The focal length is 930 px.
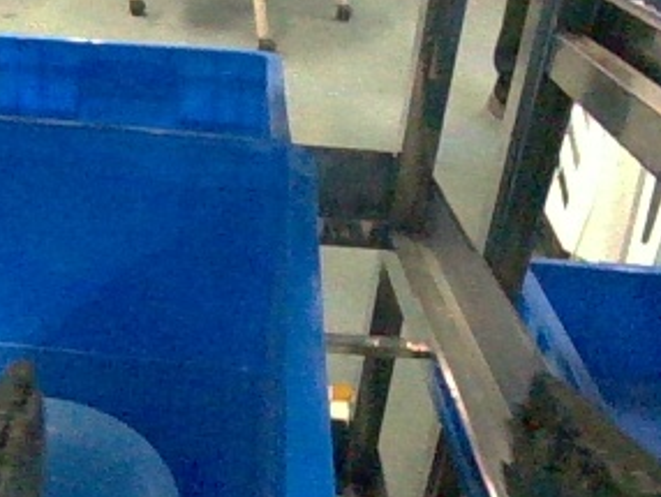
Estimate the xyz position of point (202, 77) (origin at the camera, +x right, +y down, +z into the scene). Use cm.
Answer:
(-14.3, -18.9, 100.5)

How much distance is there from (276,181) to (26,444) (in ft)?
1.56

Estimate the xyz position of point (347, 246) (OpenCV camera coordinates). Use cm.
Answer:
(1.5, -0.3, 103.8)

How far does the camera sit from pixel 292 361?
355mm

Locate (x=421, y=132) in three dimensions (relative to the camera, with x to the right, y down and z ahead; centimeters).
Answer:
(9.4, -12.5, 101.6)

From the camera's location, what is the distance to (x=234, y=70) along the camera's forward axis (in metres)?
1.01

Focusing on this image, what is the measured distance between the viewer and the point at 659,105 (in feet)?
2.35

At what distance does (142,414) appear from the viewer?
1.857ft

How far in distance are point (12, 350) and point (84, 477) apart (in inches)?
5.60

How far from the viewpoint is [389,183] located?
3.432ft

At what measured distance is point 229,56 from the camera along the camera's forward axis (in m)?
1.00

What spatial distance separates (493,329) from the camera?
0.77m

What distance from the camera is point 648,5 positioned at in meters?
0.93

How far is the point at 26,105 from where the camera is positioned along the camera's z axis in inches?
39.13
